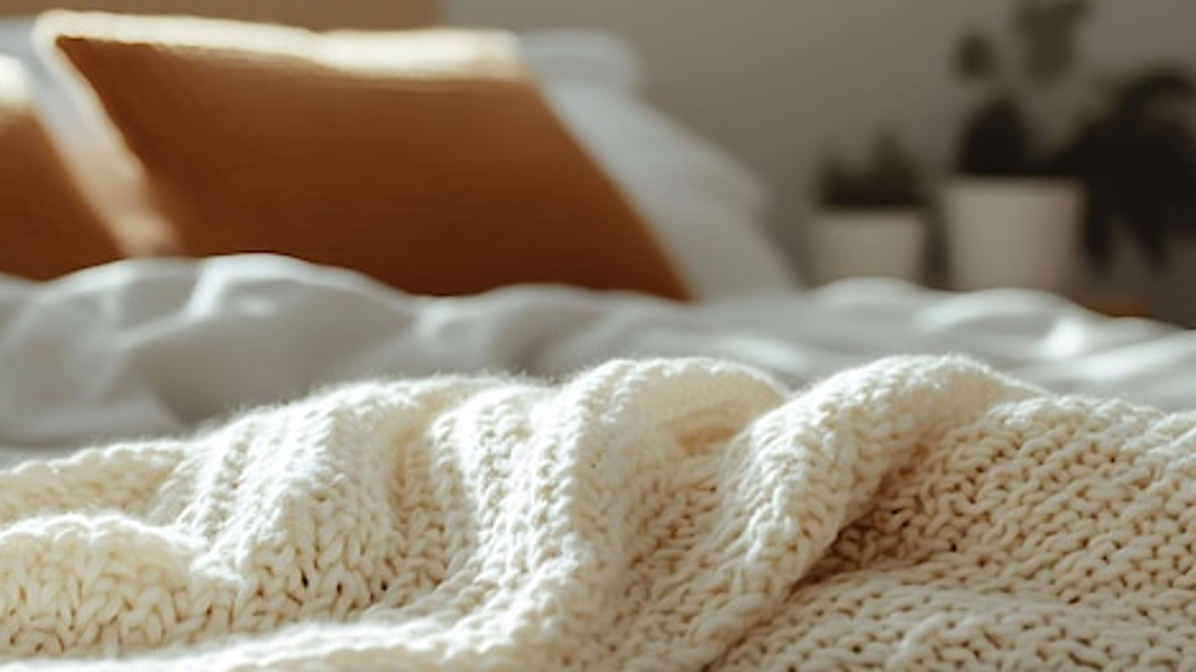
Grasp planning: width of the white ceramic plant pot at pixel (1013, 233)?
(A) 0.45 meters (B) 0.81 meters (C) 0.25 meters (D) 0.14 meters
(D)
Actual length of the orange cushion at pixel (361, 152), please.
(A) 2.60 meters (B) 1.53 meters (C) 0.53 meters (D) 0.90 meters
(C)
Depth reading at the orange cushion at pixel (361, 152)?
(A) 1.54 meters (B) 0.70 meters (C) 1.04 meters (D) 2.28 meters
(D)
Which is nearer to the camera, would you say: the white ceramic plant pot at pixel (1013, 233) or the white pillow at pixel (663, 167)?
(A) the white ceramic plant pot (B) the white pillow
(B)
